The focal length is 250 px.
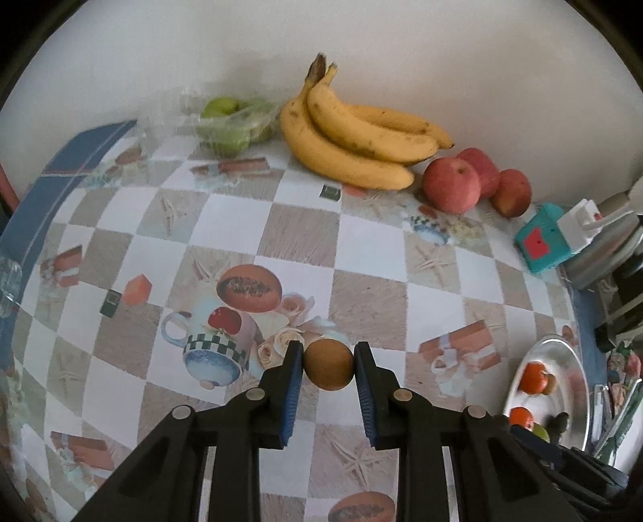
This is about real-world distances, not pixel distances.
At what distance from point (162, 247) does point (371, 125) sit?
23.6 cm

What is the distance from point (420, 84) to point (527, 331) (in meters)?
0.348

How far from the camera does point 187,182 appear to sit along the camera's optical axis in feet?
0.721

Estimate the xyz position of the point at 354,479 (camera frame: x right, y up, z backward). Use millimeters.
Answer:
(21, -141, -135)

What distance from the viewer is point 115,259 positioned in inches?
6.68

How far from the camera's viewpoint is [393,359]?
180 millimetres

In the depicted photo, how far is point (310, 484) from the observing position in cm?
12.9

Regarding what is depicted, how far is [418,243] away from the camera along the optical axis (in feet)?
0.766

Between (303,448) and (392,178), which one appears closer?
(303,448)

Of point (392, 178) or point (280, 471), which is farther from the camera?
point (392, 178)

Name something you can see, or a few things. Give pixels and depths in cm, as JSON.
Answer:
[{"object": "small round brown fruit", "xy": [328, 363], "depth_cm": 10.6}, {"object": "worktop", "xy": [361, 249], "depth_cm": 21.6}]

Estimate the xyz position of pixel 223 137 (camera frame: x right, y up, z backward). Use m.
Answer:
(-0.110, 0.156, -0.214)

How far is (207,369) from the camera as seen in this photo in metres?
0.154

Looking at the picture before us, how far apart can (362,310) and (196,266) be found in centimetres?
14.1

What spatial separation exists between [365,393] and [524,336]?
247 millimetres

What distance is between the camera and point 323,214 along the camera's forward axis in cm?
22.6

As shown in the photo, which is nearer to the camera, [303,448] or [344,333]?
[303,448]

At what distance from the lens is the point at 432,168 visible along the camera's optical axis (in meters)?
0.243
